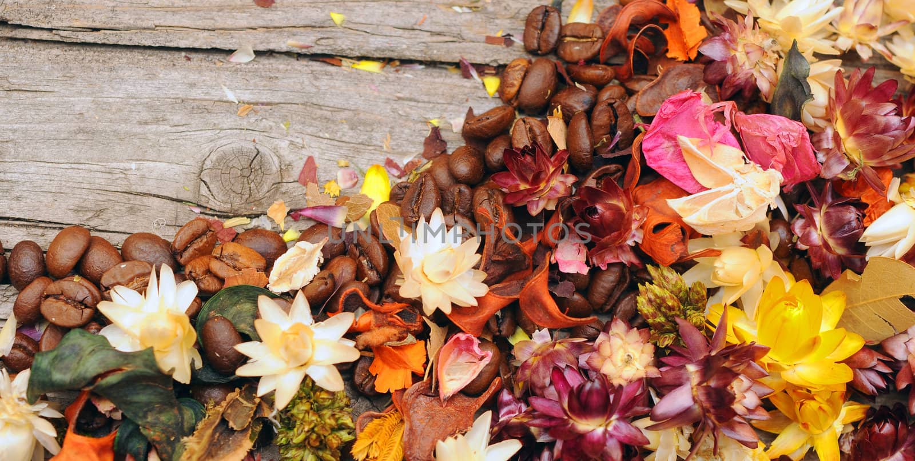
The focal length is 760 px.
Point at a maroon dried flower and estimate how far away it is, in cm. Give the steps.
Pixel: (711, 387)
Edges: (671, 346), (759, 439)
Span in pixels = √((759 − 671)² + (439 − 346)²) = 128 px
Real span ≈ 2.4 cm
Depth = focal length × real span / span in pixels = 760 × 2.4 / 128 = 14.2 cm
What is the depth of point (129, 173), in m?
0.168
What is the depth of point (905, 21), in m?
0.178
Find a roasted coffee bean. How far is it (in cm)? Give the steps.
Pixel: (222, 345)
Edges: (213, 316), (231, 374)
Span in pixels = √((231 − 213)² + (374 − 316)²) = 61 px
Real span ≈ 1.1 cm
Depth = focal length × real span / span in pixels = 760 × 1.1 / 61 = 13.7 cm
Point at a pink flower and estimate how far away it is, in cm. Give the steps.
Pixel: (687, 125)
Edges: (661, 175), (701, 93)
Span in pixels = √((701 − 661)² + (175 − 93)²) = 91 px
Real span ≈ 1.9 cm
Depth = focal length × real span / span in pixels = 760 × 1.9 / 91 = 15.9 cm
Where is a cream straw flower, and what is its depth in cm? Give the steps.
Pixel: (297, 348)
Edges: (235, 371), (354, 342)
Span in pixels = √((354 − 235)² + (371 − 342)²) = 122 px
Real span ≈ 2.3 cm
Depth = focal length × real span / span in pixels = 760 × 2.3 / 122 = 14.3 cm
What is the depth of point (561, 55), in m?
0.176
